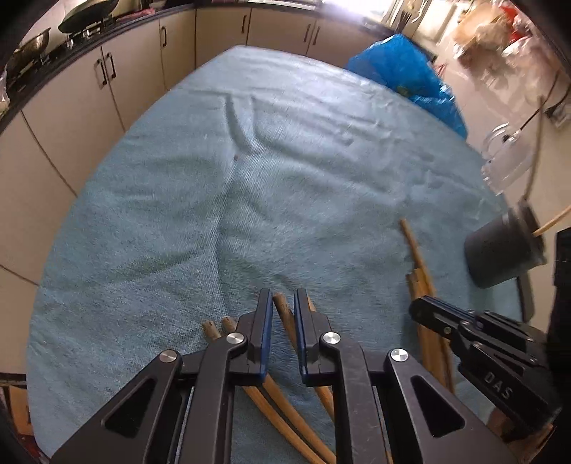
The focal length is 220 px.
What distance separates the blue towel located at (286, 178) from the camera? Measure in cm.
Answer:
18.0 cm
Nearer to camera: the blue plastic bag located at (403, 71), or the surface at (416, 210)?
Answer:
the surface at (416, 210)
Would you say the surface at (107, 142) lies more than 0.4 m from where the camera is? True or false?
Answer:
true
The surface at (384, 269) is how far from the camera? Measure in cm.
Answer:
16.3 cm
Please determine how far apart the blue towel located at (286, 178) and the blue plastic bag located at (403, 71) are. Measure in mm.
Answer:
663 mm
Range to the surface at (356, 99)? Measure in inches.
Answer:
11.1 in
